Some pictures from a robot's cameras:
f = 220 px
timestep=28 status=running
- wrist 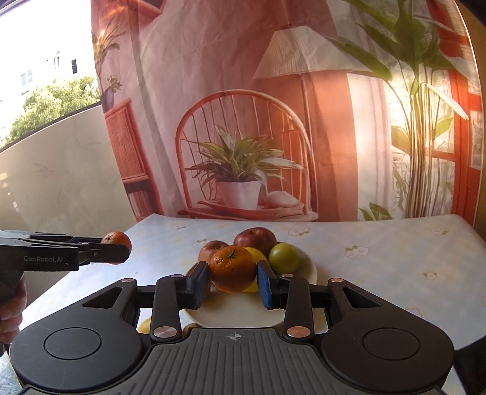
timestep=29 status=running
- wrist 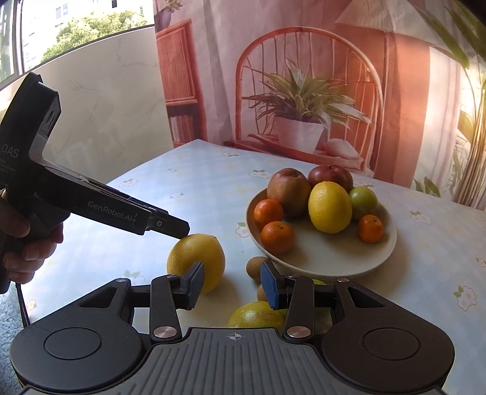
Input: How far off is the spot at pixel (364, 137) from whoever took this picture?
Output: 0.454 m
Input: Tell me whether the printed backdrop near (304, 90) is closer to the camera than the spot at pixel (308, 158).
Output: yes
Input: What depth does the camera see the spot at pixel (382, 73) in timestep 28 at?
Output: 0.349 m
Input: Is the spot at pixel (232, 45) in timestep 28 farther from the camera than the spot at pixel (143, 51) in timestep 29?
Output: no
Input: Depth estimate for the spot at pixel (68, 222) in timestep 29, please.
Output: 0.351 m
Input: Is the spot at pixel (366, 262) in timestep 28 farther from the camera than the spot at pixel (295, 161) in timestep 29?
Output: no
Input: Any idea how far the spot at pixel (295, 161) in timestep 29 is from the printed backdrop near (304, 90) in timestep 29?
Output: 0.191 m
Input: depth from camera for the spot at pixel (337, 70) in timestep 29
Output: 0.403 m
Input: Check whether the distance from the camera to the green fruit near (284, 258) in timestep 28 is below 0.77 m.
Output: yes
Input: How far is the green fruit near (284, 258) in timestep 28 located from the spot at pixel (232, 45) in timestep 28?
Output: 0.505 m
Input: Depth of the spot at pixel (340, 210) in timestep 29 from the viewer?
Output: 0.234 m
